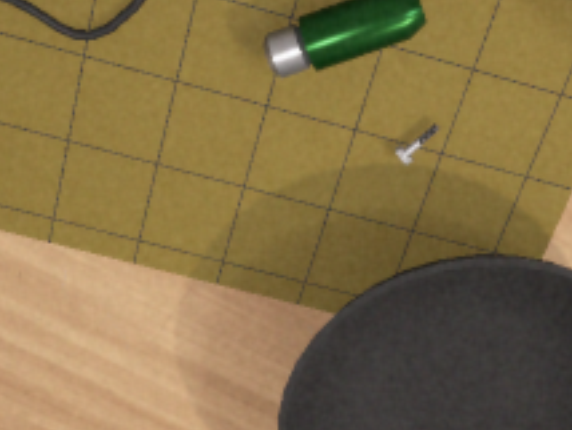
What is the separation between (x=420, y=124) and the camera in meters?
0.355

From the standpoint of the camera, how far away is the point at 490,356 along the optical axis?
1.287ft

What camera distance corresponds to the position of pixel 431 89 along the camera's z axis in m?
0.349

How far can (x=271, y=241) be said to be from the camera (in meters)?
0.377

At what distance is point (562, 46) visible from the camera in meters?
0.341
